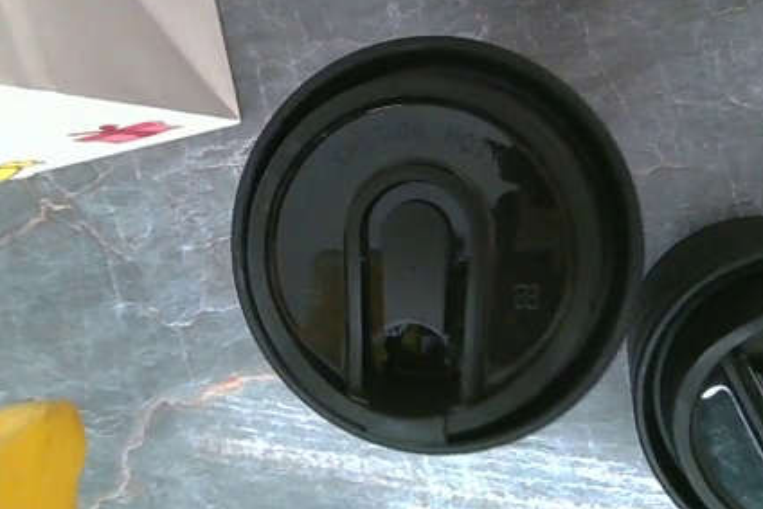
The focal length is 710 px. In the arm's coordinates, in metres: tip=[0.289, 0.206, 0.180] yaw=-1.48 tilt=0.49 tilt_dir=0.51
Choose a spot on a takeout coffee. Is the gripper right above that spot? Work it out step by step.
Takeout coffee: at (434, 243)
Going straight down, the gripper lands at: (485, 358)
Error right in the image ≈ -0.010 m
Error up in the image ≈ 0.021 m
Image right, in the arm's axes = (cos(yaw), sin(yaw)) = (cos(-1.48), sin(-1.48)) = (0.091, -0.996)
Image up, in the arm's axes = (-sin(yaw), cos(yaw)) = (0.996, 0.091)
Move = error right * image right + error up * image up = -0.010 * (0.091, -0.996) + 0.021 * (0.996, 0.091) = (0.020, 0.012) m
Target = tip + move = (0.289, 0.206) + (0.020, 0.012) = (0.309, 0.218) m
Distance to move = sqrt(0.020^2 + 0.012^2) = 0.023 m
Lined up (within 0.02 m)? 0.023 >= 0.02, so no
